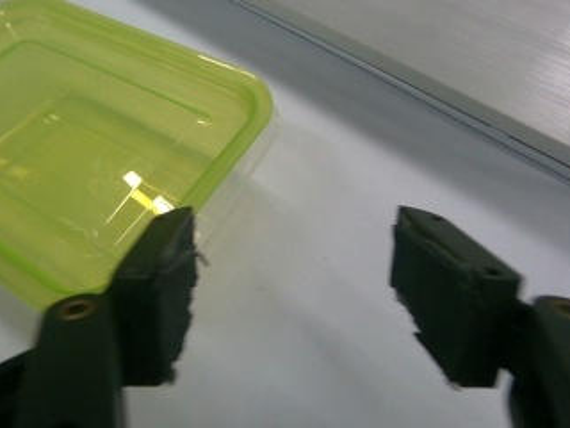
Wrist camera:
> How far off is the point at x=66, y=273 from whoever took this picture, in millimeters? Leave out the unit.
160
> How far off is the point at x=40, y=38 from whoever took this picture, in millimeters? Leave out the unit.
233
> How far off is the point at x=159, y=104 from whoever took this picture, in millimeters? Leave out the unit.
210
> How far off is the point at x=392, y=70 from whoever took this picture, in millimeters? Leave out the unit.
214
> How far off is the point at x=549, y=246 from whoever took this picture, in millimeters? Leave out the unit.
173
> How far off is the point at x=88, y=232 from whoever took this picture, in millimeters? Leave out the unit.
170
